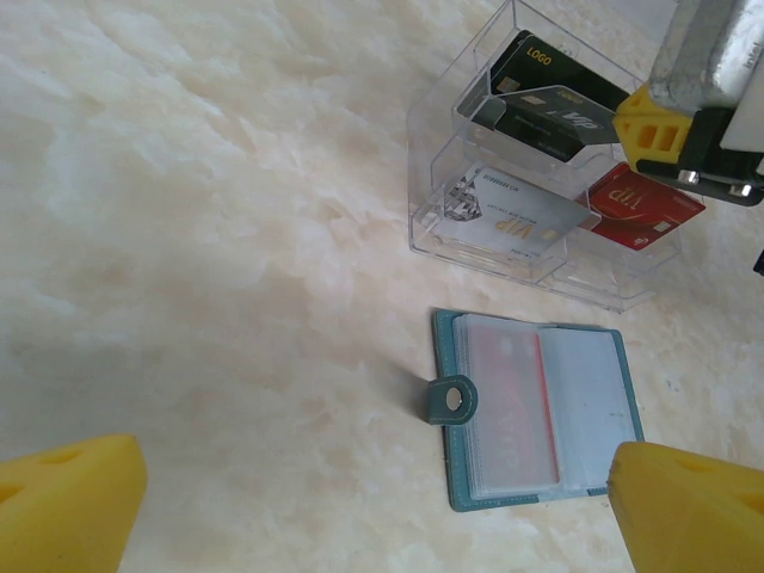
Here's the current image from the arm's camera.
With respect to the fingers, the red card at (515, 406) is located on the right.
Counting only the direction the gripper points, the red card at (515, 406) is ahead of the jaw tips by 136 millimetres.
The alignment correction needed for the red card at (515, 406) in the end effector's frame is 76 millimetres right and 99 millimetres down.
